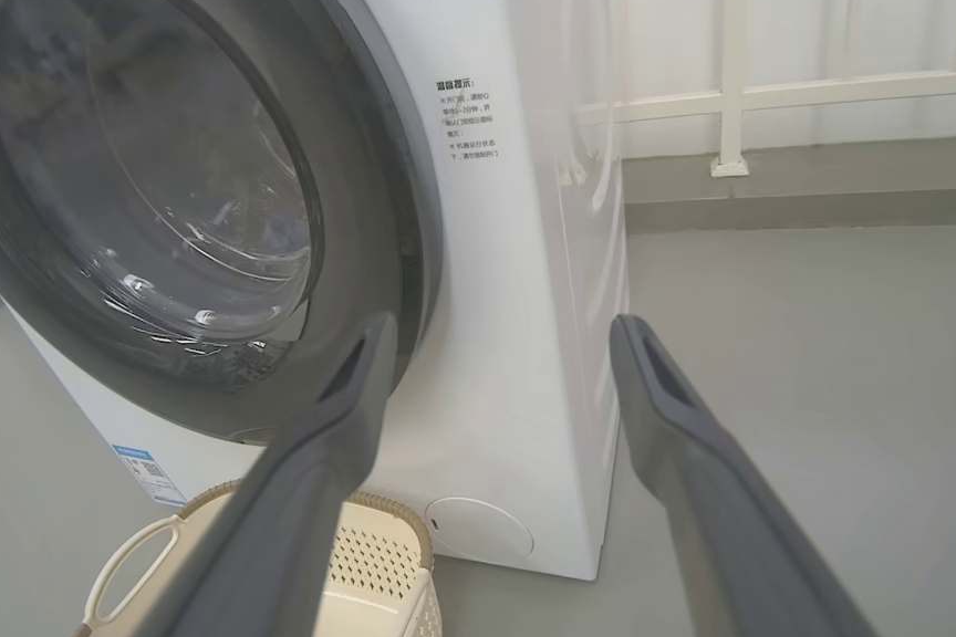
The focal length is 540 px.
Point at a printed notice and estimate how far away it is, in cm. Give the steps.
Pixel: (466, 96)
Opposite edges: (463, 78), (473, 162)
Size in pixels = √((473 − 463)² + (162 − 78)²) = 85 px
Actual size ≈ 4.8 cm
Distance from the camera = focal length × actual size / size in pixels = 540 × 4.8 / 85 = 30.5 cm
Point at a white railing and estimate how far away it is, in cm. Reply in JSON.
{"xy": [740, 96], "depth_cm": 115.7}
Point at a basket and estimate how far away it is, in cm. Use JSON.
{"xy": [377, 597], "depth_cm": 58.2}
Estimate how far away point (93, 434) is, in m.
0.948
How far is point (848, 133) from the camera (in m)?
1.227
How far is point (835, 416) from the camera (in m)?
0.685
